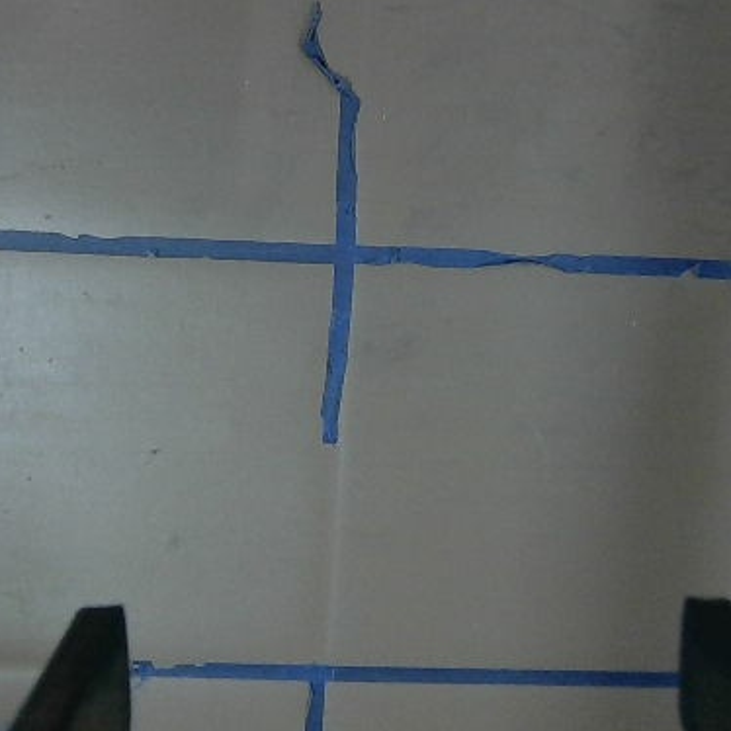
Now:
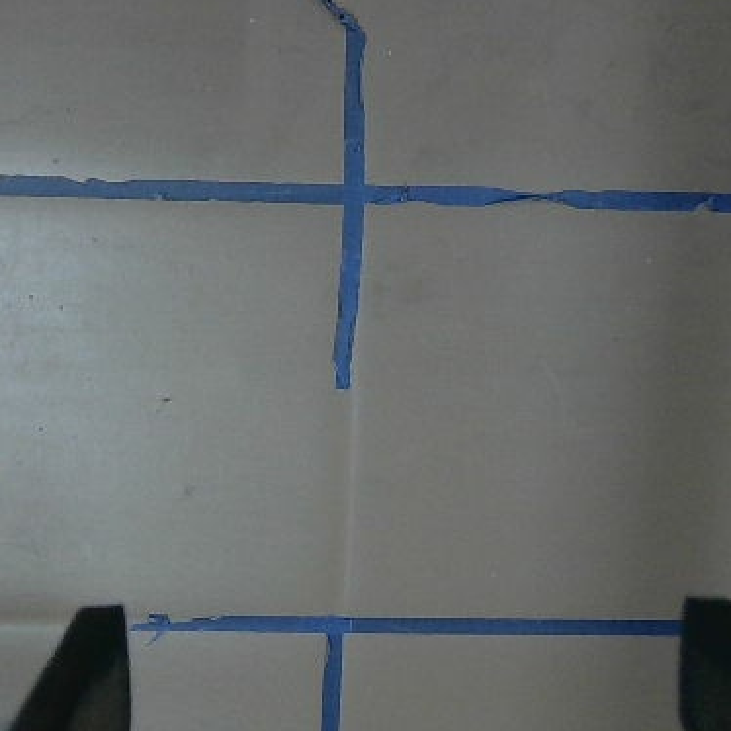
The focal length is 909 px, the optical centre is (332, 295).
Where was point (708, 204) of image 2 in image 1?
[694, 270]
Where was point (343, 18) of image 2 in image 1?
[337, 83]
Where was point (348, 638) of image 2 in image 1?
[331, 686]
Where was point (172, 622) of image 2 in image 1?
[156, 668]
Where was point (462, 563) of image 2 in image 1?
[444, 616]
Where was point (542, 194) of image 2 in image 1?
[530, 258]
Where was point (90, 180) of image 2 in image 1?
[82, 236]
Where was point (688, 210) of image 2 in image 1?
[675, 275]
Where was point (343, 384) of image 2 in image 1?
[330, 439]
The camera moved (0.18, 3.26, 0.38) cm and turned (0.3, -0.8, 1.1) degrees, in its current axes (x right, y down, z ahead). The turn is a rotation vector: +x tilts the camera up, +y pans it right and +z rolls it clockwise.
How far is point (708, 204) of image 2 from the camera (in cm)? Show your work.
Same point in image 1: (694, 270)
Lens distortion: small
Without the rotation = (694, 270) rotated by (-0.3, 0.8, -1.1) degrees = (708, 268)
Parallax in y = 268 - 204 = 64 px
Pixels from centre = 268 - 295 = -27 px
Depth = (focal length * move down - pixels from centre * move ahead) / parallax = (909 * 3.26 - (-27) * 0.38) / 64 = (2963.34 - (-10.26)) / 64 = 2973.6 / 64 = 46.5 cm
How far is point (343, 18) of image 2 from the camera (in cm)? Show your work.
Same point in image 1: (337, 83)
Lens distortion: small
Without the rotation = (337, 83) rotated by (-0.3, 0.8, -1.1) degrees = (346, 88)
Parallax in y = 88 - 18 = 70 px
Pixels from centre = 88 - 295 = -207 px
Depth = (focal length * move down - pixels from centre * move ahead) / parallax = (909 * 3.26 - (-207) * 0.38) / 70 = (2963.34 - (-78.66)) / 70 = 3042 / 70 = 43.5 cm
